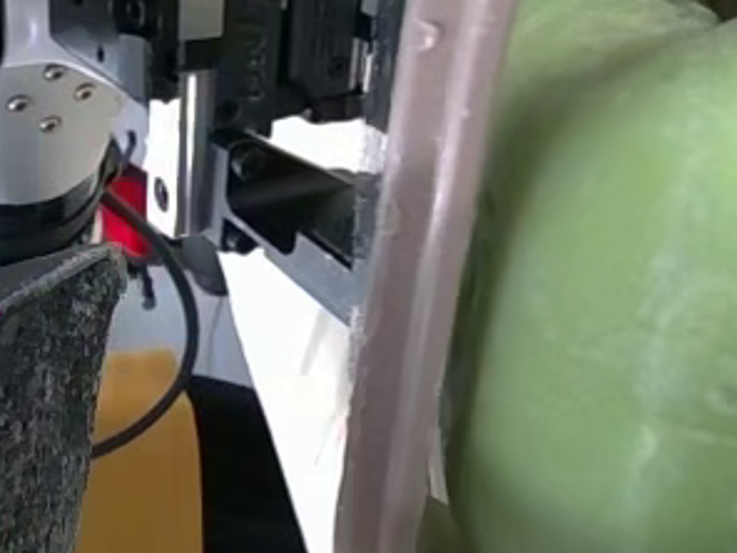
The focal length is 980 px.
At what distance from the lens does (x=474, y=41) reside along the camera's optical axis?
0.060 m

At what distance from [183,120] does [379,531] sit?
0.272 feet

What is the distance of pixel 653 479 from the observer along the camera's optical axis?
0.188ft

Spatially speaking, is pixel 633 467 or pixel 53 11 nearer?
pixel 633 467

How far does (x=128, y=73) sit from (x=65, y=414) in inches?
2.52

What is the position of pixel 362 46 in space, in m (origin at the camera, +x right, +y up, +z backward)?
(-0.001, 0.036, -0.150)

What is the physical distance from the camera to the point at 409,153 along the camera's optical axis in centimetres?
6.2

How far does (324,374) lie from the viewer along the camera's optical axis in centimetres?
33.1

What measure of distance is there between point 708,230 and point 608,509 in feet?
0.058

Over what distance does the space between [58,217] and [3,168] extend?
0.080 feet

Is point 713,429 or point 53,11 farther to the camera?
point 53,11

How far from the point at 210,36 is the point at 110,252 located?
4.4 cm

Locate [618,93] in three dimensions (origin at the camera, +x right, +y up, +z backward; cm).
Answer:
(1.6, 1.1, -6.0)

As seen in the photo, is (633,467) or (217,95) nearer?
(633,467)

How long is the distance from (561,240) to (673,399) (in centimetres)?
1.2

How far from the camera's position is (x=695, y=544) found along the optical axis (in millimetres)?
57

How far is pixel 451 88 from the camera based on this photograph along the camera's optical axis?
0.061 m

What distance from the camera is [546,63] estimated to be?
0.219ft

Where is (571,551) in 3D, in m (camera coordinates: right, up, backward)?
(0.013, -0.017, -0.062)

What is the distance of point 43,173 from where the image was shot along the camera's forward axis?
0.260 m

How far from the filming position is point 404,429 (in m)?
0.067
